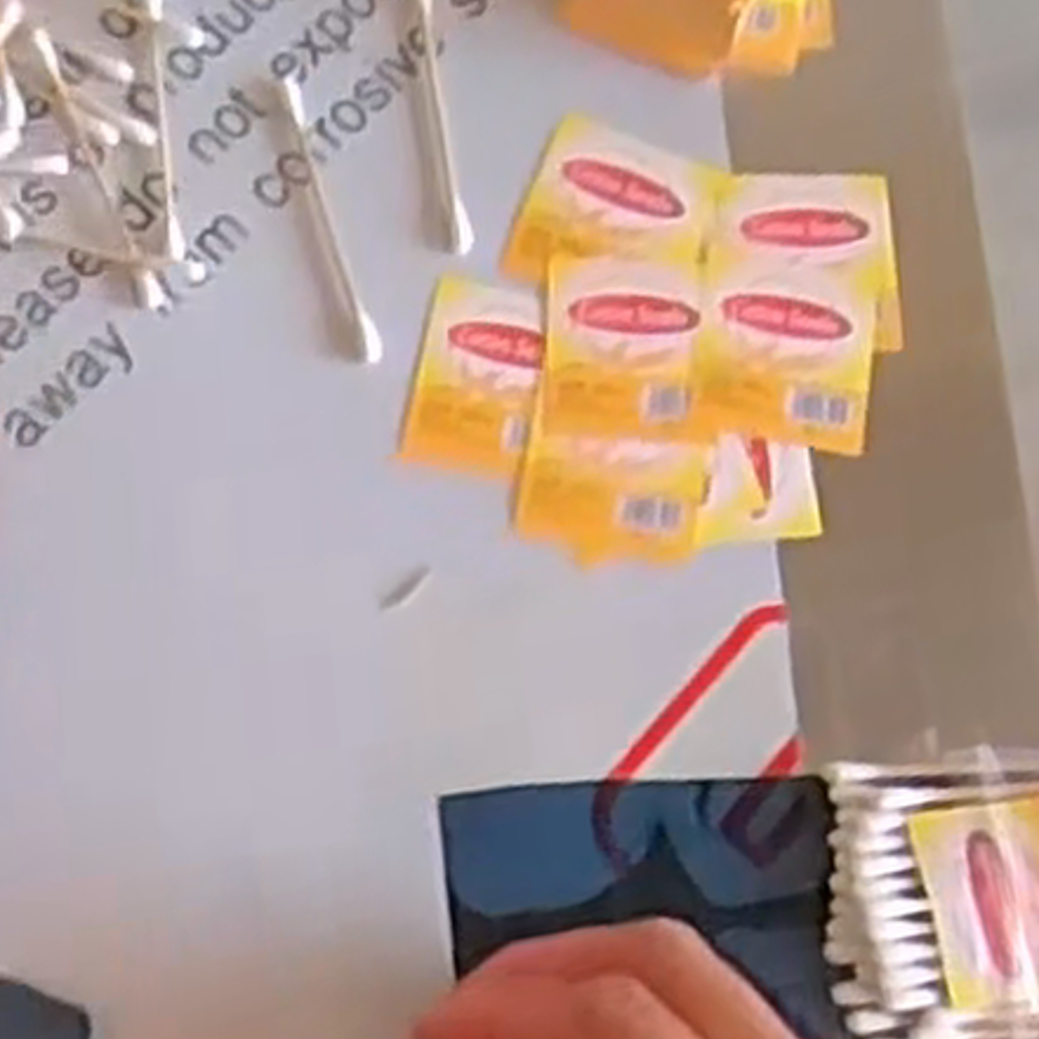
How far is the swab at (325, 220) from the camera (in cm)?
41.2
